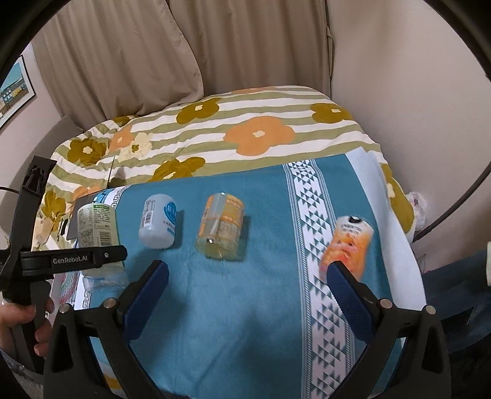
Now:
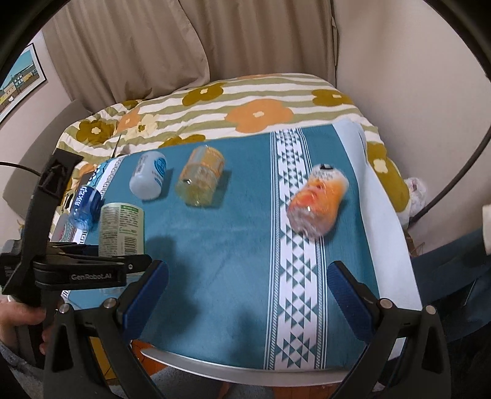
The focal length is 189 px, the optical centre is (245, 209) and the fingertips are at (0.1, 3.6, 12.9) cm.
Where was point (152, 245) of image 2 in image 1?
[174, 297]
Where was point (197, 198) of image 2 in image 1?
[219, 252]
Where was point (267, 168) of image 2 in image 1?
[287, 211]
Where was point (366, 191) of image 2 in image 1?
[388, 236]
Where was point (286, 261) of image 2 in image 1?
[317, 312]
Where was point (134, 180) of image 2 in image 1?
[144, 231]
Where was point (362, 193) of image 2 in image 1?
[384, 236]
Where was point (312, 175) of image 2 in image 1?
[341, 227]
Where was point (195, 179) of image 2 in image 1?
[218, 237]
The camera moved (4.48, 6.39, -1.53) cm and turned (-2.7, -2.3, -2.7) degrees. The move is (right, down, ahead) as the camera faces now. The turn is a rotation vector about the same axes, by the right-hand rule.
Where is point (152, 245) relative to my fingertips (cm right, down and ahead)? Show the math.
Match in image 1: (174, 297)
Lens distortion: too large to triangulate
Estimated depth ≈ 26.9 cm
Right of the camera ≈ -14.9 cm
Down from the camera ≈ 5.7 cm
Offset = (right, down, depth) − fingertips = (-14.9, 5.7, 26.9) − (0.1, 3.6, 12.9) = (-15.0, 2.1, 14.0) cm
Between the fingers? no
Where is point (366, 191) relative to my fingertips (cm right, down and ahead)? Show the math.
Match in image 1: (388, 236)
Lens distortion: too large to triangulate
Estimated depth ≈ 20.8 cm
Right of the camera ≈ 15.5 cm
Down from the camera ≈ -2.2 cm
Offset = (right, down, depth) − fingertips = (15.5, -2.2, 20.8) − (0.1, 3.6, 12.9) = (15.4, -5.8, 7.9) cm
Between the fingers? no
